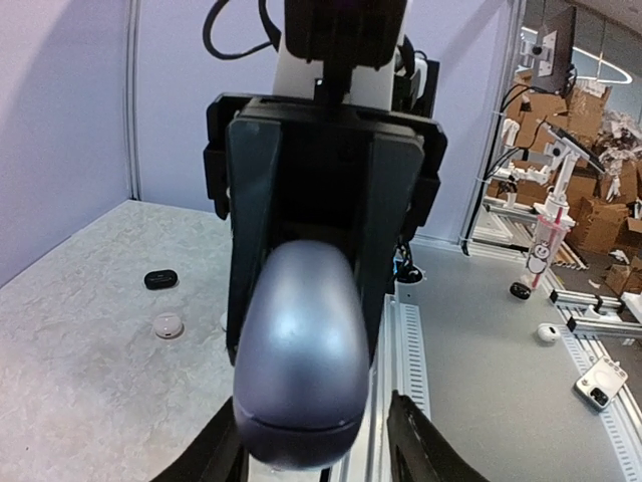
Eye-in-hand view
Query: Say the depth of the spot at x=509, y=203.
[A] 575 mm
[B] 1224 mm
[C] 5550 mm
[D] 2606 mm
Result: B
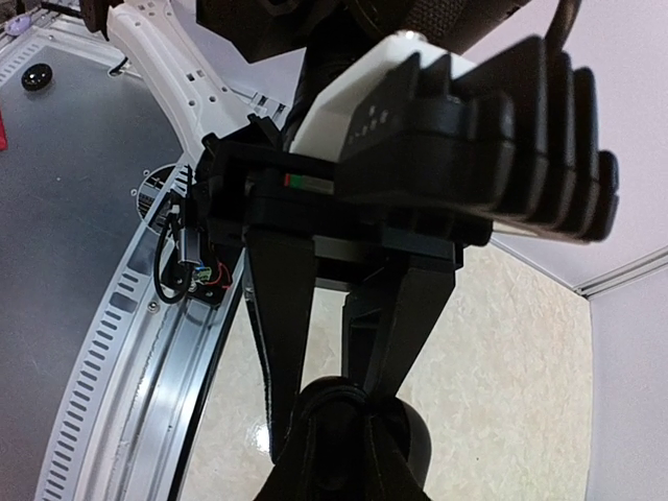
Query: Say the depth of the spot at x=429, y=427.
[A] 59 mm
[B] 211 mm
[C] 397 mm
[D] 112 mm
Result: C
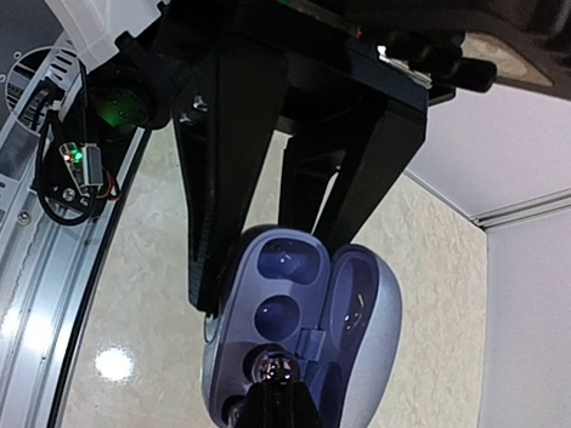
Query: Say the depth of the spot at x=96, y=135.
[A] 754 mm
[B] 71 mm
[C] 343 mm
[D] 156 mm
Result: C
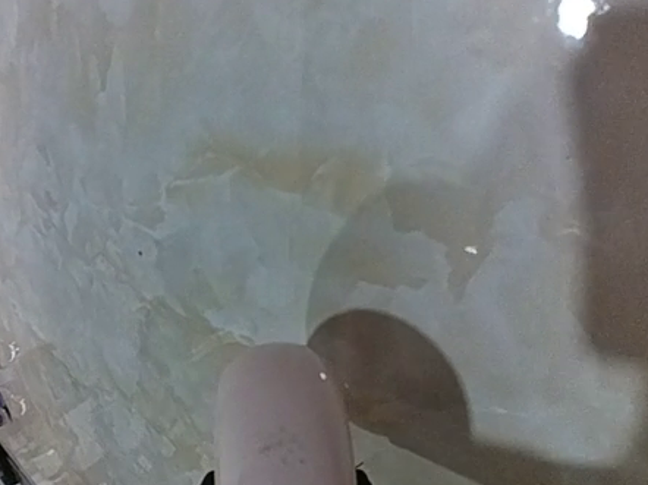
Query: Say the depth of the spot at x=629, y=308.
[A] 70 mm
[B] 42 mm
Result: A
